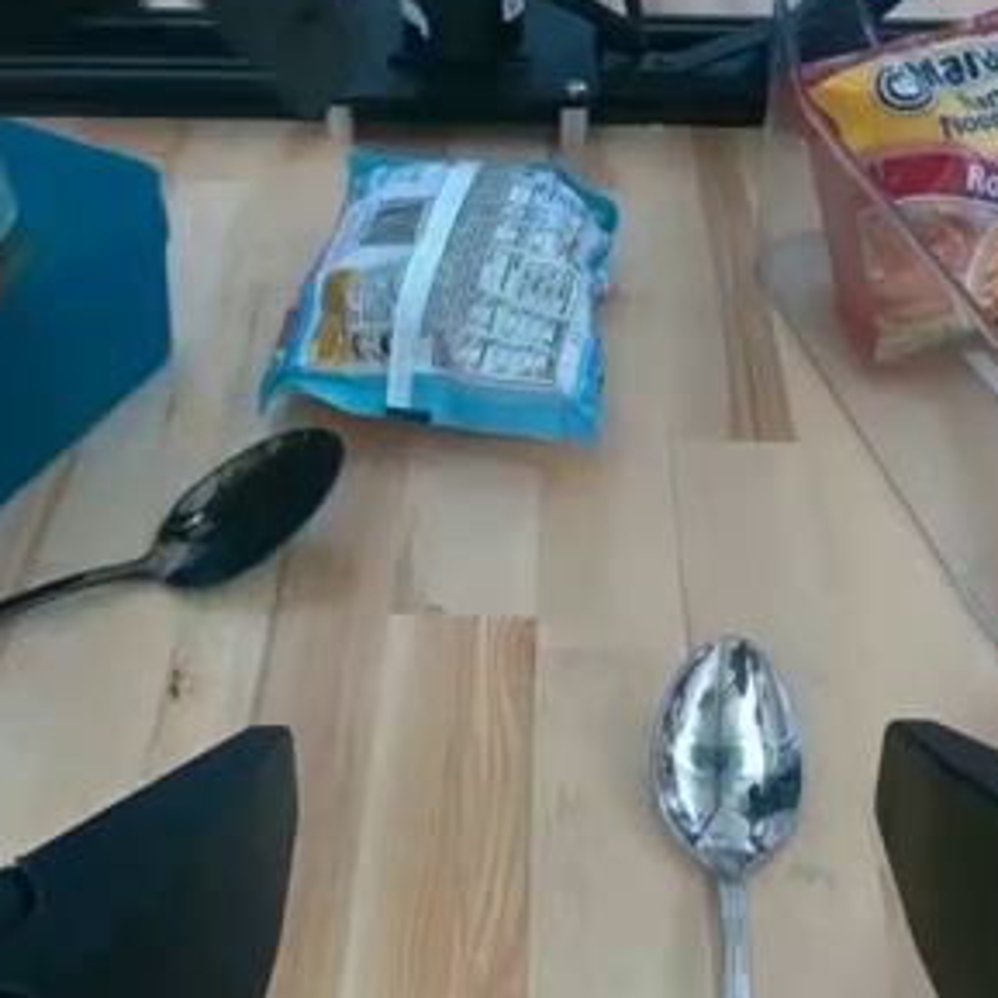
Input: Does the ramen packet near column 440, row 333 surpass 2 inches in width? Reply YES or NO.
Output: YES
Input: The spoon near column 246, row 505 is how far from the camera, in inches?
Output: Estimated at 13.1 inches.
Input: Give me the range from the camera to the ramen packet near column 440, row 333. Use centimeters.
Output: I'd say 36.7 centimeters.
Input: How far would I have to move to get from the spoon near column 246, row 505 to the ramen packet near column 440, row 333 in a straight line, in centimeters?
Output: My estimate is 8.8 centimeters.
